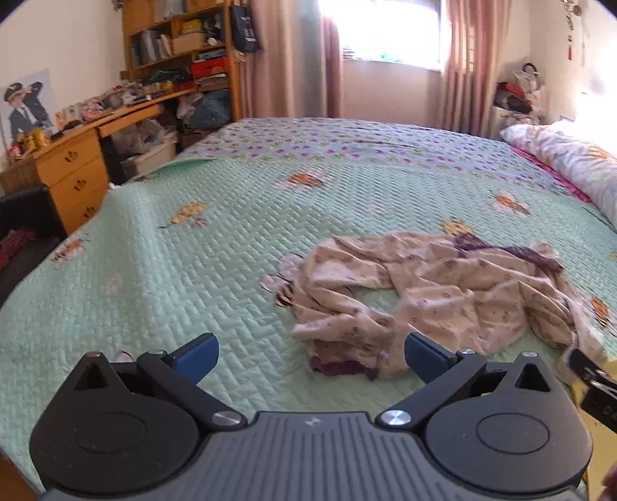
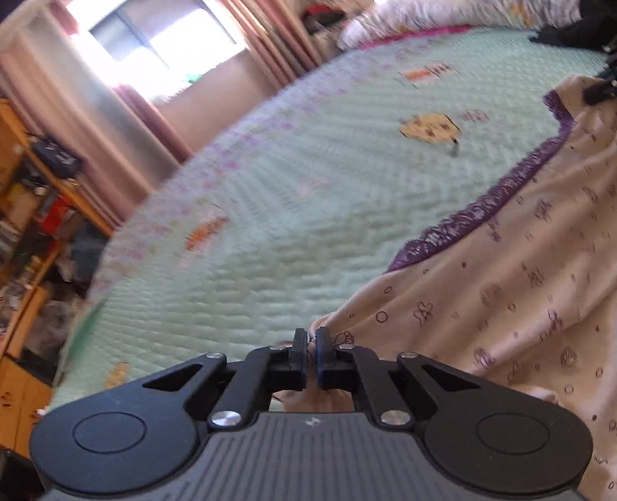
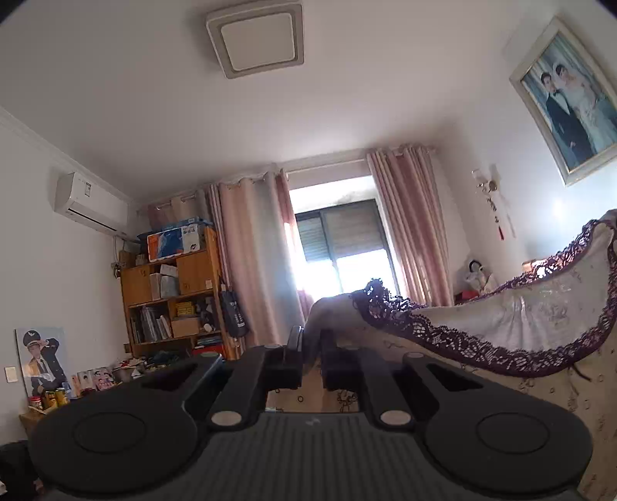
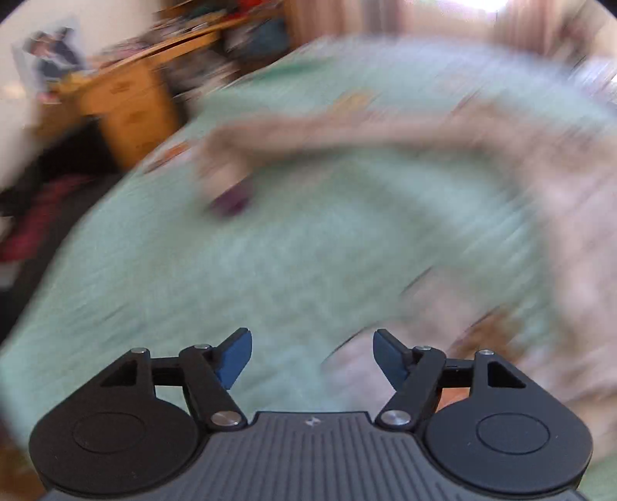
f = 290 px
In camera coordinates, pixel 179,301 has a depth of 215 millimeters.
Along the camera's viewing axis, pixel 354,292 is 203 millimeters out.
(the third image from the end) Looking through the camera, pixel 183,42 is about 1908 millimeters away.
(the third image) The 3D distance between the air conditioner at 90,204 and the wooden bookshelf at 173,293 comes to 1067 millimeters.
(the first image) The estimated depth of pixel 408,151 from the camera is 988 millimeters.
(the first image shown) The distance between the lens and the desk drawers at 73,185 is 995 millimeters.
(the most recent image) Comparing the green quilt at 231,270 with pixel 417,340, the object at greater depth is the green quilt at 231,270.
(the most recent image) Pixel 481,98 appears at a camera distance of 448 millimeters.
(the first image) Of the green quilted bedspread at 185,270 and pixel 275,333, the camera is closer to pixel 275,333.
